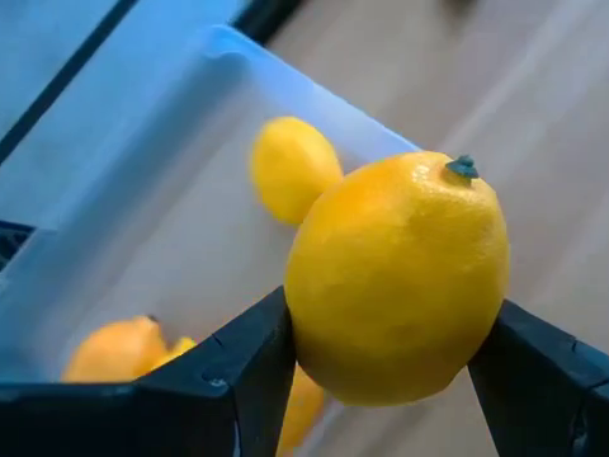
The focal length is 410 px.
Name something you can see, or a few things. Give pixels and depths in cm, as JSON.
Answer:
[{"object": "lemon", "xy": [397, 274], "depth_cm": 7.5}]

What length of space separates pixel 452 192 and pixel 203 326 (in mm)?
228

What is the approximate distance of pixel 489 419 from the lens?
0.084 metres

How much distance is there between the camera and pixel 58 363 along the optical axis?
0.972 ft

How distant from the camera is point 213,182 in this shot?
11.39 inches

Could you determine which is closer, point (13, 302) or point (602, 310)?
point (602, 310)

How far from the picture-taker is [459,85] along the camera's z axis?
0.824ft

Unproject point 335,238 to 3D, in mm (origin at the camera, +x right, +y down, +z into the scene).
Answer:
(6, 2, 81)

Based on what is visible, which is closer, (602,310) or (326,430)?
(602,310)

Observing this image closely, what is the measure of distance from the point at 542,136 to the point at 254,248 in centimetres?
19.0

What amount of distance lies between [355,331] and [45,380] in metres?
0.294

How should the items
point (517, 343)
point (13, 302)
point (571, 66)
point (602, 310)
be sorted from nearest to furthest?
point (517, 343)
point (602, 310)
point (571, 66)
point (13, 302)

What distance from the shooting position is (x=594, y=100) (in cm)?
22.5

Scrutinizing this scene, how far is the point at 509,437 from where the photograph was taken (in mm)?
75

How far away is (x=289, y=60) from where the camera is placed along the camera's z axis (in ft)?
0.957

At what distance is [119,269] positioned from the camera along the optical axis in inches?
11.69

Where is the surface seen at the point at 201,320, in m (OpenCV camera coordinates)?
(-0.066, 0.059, 0.272)

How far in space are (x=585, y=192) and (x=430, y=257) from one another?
20.0cm
